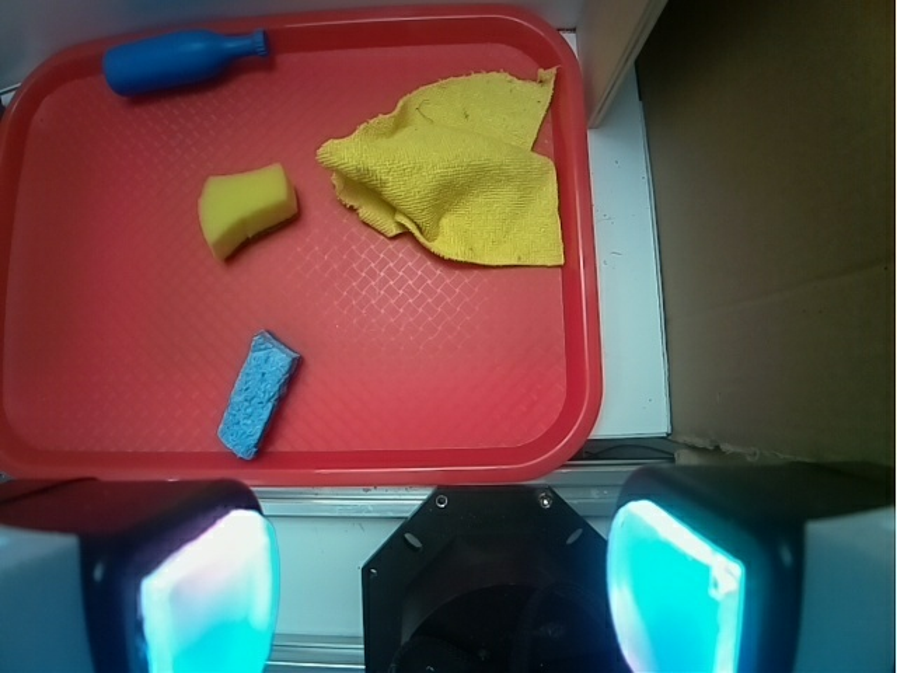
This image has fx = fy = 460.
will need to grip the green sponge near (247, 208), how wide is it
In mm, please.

36 mm

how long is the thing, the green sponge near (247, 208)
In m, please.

0.060 m

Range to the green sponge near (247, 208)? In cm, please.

26.7 cm

